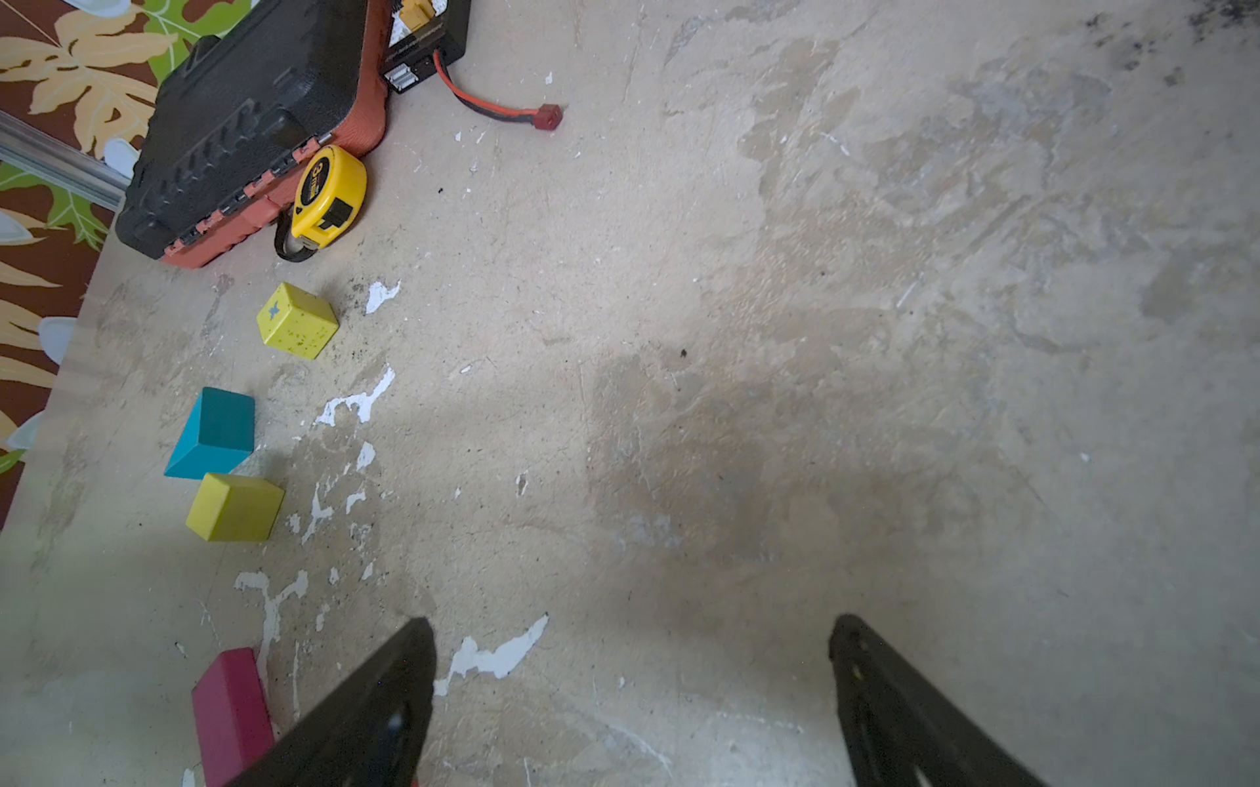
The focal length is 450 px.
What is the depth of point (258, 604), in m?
0.257
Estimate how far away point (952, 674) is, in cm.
12.2
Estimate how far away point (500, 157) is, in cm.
26.7
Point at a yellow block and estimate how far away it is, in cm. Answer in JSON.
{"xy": [233, 512], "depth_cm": 25.0}
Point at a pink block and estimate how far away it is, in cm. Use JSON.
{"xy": [230, 709], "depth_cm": 22.3}
